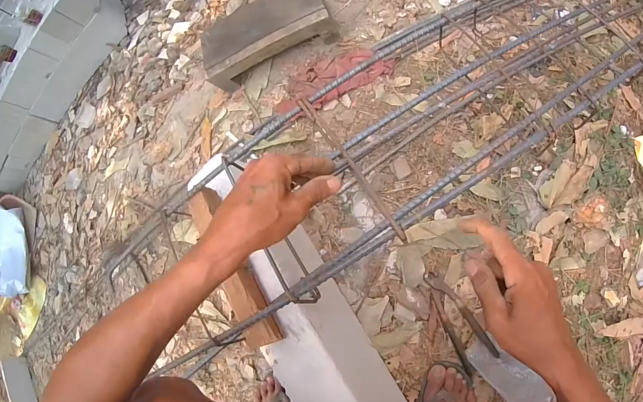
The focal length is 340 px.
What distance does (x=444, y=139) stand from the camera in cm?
64.4

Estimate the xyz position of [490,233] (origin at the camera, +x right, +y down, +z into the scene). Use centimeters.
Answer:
(15.1, 2.6, 27.2)

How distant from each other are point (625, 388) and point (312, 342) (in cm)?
61.6

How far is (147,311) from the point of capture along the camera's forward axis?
0.819 feet

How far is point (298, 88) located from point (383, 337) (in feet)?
1.937

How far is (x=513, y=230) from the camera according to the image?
572 millimetres

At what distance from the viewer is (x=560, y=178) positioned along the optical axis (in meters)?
0.540

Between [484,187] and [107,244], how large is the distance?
3.756 feet

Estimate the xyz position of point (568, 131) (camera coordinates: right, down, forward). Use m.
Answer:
(0.507, -0.164, 0.549)

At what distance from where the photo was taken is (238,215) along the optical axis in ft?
0.947

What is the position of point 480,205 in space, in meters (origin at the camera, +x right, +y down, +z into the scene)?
(0.309, 0.002, 0.604)

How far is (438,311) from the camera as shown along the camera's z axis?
1.931 ft

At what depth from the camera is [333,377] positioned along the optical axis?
43.1 centimetres

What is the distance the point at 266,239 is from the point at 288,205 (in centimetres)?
3.8

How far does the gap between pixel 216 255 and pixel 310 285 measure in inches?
6.38

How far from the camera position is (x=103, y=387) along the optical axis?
0.212 metres

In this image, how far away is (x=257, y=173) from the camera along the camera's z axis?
0.312 meters
